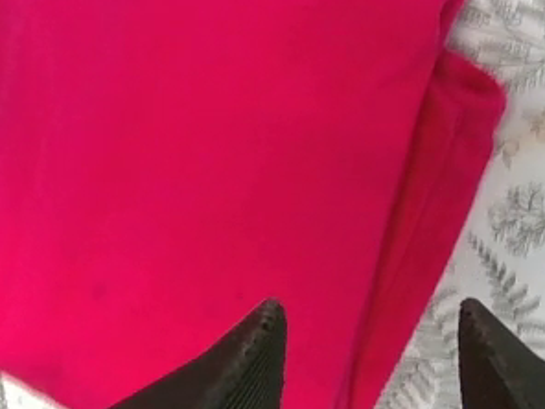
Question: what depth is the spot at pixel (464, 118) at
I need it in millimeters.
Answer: 235 mm

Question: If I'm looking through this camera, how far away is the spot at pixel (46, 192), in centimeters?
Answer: 30.3 cm

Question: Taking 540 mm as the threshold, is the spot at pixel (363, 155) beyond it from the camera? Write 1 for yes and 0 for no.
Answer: 0

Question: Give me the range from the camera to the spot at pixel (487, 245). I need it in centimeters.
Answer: 25.5 cm

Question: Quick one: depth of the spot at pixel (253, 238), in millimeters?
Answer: 266 mm

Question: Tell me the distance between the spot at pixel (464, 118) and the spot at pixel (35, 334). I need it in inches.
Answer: 7.5 in

